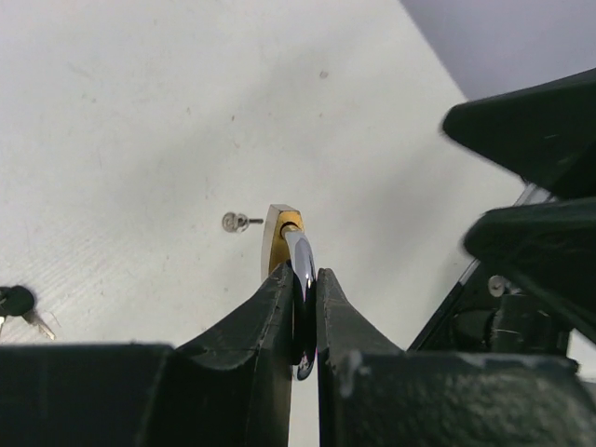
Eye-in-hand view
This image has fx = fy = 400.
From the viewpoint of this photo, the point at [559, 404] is 30 mm away.
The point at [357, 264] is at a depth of 471 mm.
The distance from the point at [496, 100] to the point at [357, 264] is 324 mm.
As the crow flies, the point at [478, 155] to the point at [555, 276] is 93 mm.
